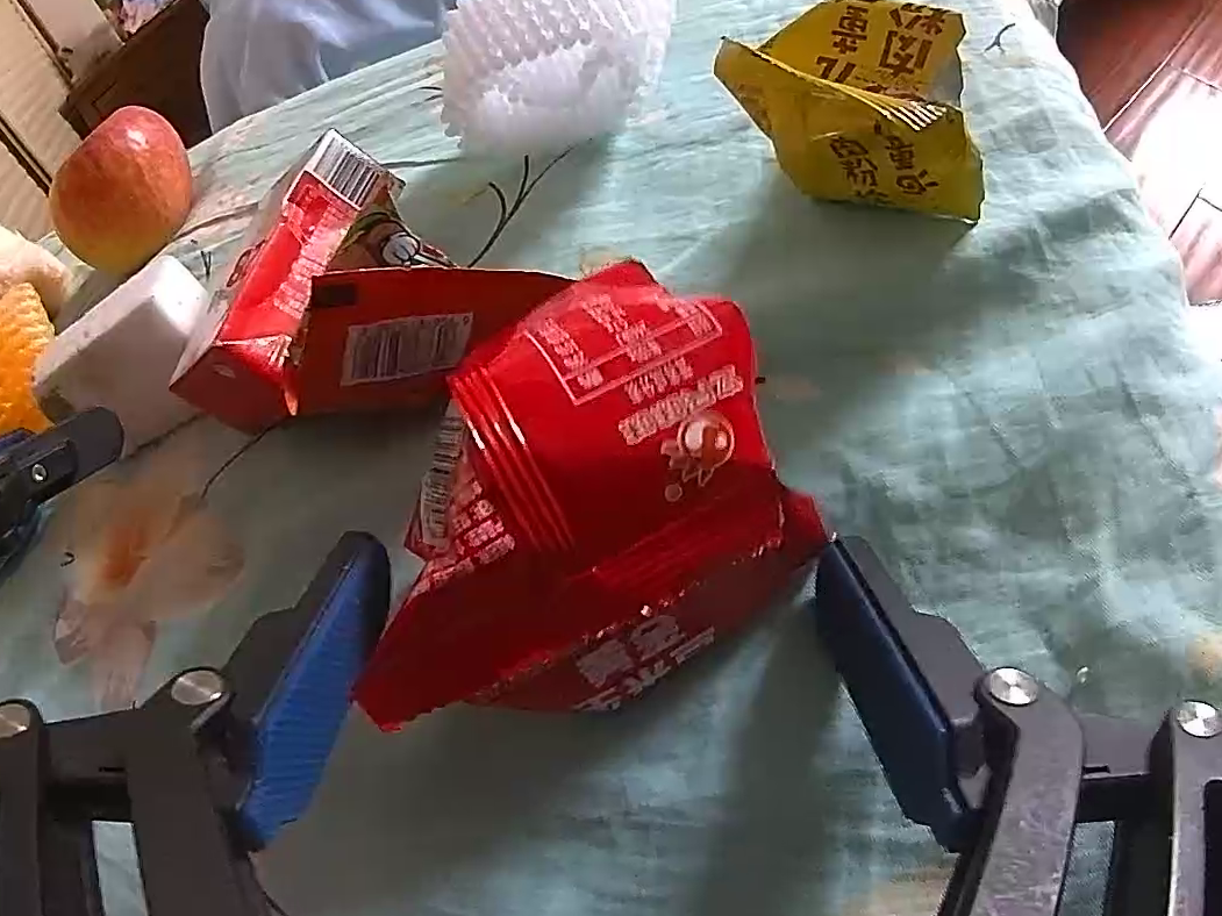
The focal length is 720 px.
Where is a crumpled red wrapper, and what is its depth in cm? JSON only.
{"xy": [607, 488], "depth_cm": 9.8}
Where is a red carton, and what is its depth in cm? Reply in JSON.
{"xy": [340, 326], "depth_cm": 13.5}
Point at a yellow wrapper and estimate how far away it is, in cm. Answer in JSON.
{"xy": [874, 116], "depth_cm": 13.0}
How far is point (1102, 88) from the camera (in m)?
0.810
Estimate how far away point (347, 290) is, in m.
0.131
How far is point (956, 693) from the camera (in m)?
0.072
